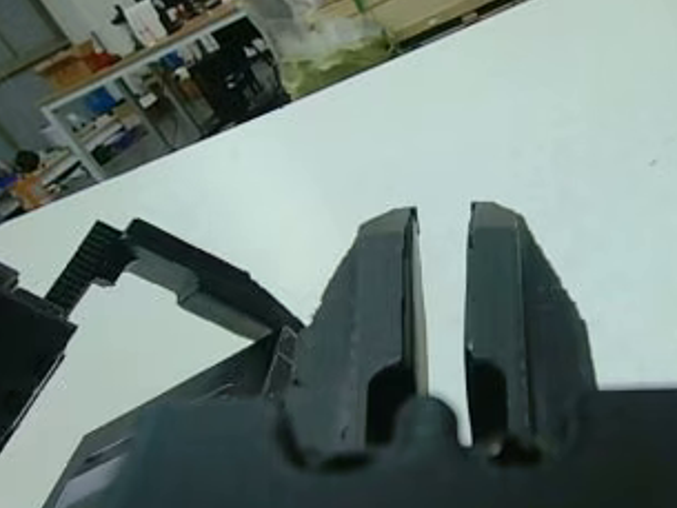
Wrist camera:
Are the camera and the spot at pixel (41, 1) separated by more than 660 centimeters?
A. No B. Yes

A.

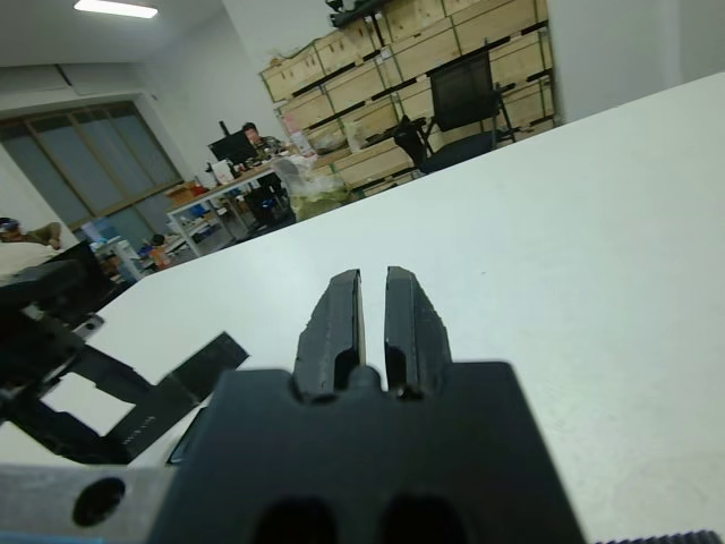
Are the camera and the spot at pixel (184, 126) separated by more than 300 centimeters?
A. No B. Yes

B.

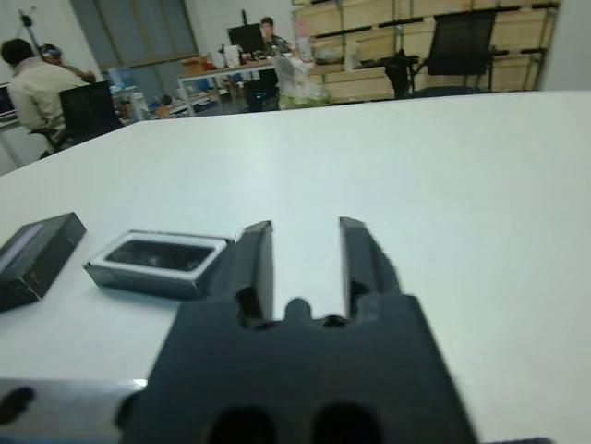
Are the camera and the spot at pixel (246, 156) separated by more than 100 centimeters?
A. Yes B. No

B.

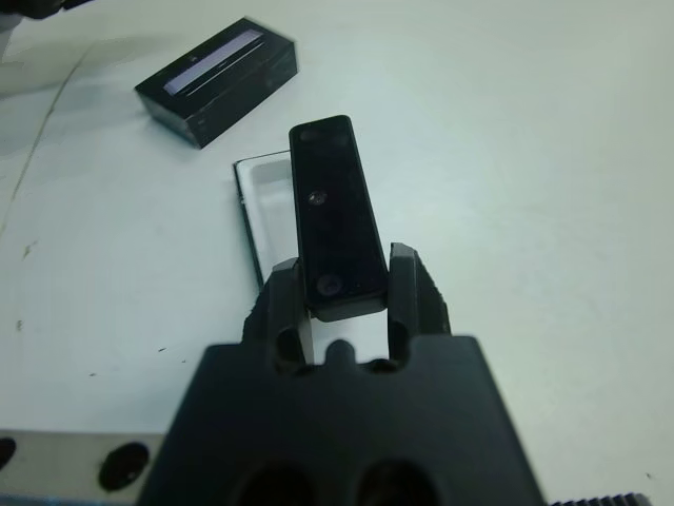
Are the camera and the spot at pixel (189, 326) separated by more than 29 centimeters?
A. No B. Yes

A.

